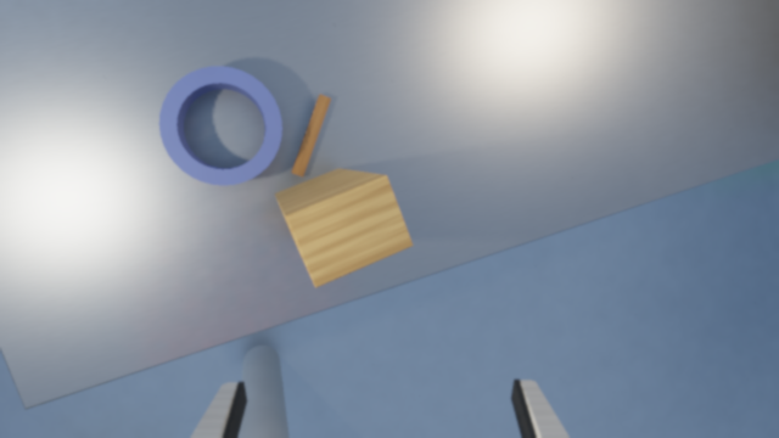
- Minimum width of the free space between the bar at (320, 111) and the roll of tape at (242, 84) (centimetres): 2
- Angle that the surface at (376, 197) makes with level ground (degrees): 0
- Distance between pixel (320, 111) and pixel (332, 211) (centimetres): 22
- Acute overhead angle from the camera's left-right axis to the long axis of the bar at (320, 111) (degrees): 69
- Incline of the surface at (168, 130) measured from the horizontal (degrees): 0
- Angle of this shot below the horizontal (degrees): 75
